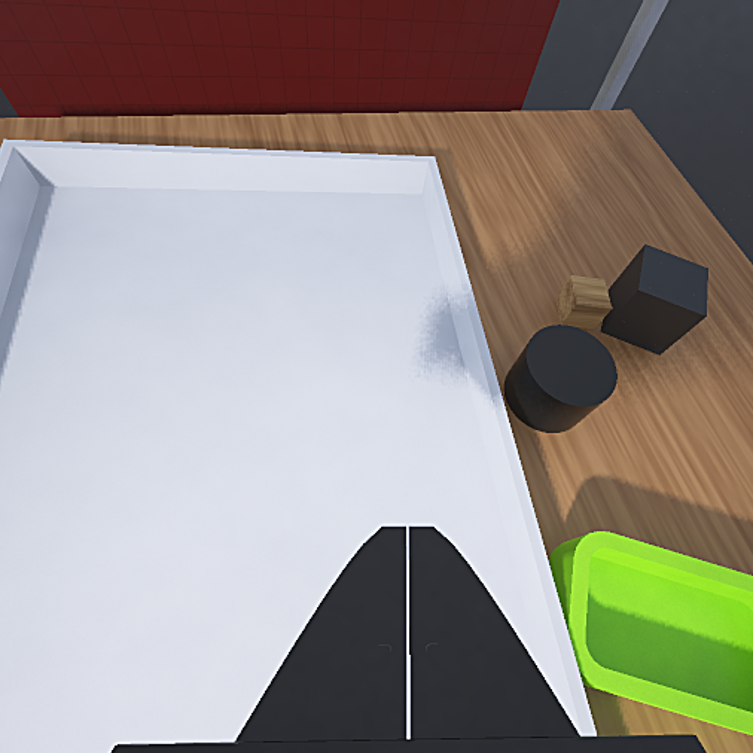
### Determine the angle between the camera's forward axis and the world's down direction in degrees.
30 deg

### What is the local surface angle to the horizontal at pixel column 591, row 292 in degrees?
0 deg

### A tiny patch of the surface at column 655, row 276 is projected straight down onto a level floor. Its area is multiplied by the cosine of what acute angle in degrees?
0 deg

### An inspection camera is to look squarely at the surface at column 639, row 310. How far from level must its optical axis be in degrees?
0 deg

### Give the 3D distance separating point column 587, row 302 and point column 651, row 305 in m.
0.038 metres

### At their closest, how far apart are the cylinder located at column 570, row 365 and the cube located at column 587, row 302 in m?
0.032 metres

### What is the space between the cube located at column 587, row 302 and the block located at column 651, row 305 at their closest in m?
0.005 metres

